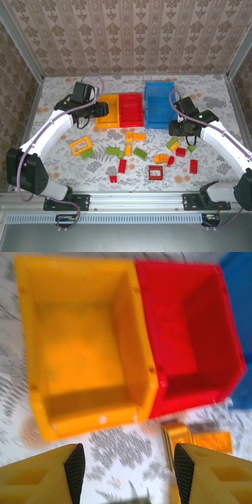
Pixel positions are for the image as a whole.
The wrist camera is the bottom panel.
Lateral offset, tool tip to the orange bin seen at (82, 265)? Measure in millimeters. 46 millimeters left
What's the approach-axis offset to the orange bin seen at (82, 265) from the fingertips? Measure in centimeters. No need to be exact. Approximately 16 centimeters
